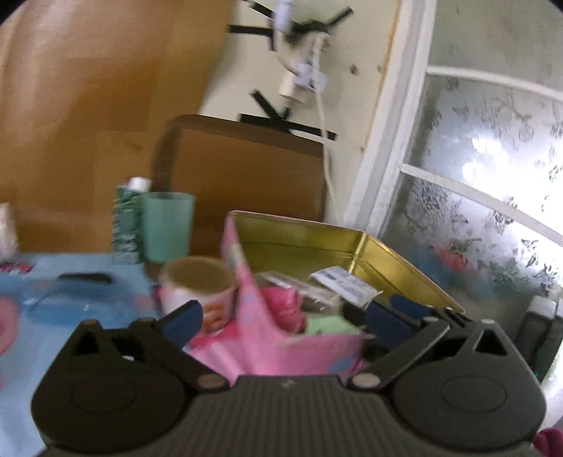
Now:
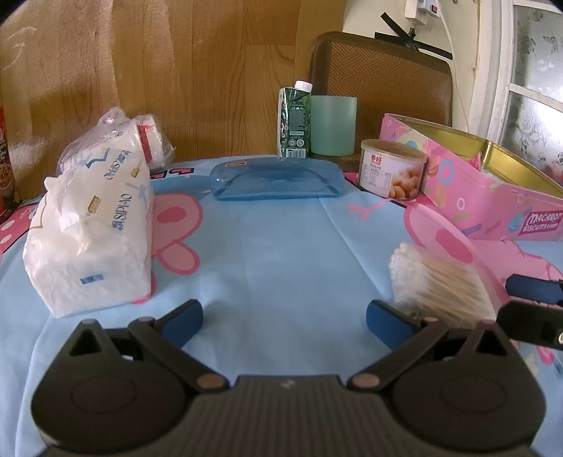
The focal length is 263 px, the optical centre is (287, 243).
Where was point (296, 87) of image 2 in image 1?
[130, 185]
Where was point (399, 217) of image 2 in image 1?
hidden
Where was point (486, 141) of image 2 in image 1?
[360, 232]
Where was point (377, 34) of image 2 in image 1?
[242, 115]
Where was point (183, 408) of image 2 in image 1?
on the gripper
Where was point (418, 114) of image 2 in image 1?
[279, 206]
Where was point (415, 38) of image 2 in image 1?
[289, 118]
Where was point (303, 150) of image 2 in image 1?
[135, 254]
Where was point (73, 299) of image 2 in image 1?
out of view
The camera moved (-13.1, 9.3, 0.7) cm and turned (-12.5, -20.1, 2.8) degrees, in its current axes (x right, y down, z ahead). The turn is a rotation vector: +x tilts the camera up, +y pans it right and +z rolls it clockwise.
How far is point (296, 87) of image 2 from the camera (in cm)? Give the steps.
Same point in image 1: (130, 185)
Lens distortion: too large to triangulate
Depth by eye: about 37.7 cm
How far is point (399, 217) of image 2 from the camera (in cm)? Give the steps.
Same point in image 1: hidden, so can't triangulate
Depth by eye: about 25.6 cm
